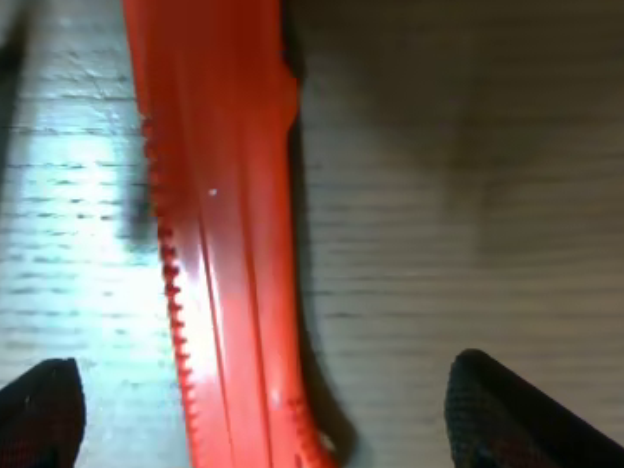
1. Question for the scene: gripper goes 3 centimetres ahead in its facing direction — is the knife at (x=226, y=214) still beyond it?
no
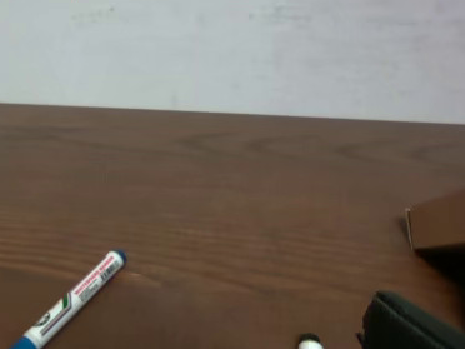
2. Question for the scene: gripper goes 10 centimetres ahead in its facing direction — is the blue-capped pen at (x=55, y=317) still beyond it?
yes
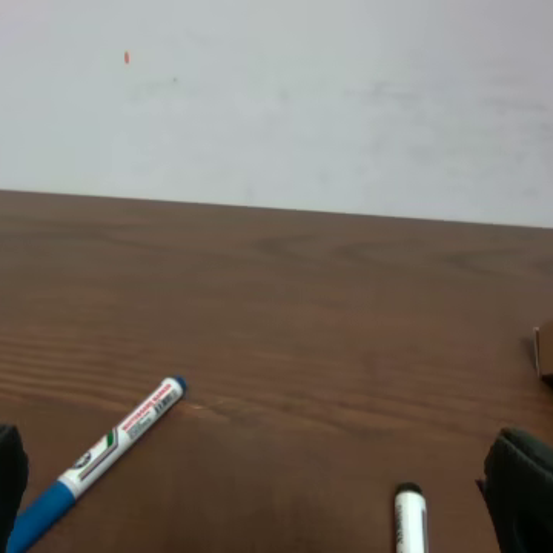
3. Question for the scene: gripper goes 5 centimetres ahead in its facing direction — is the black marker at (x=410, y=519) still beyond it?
yes
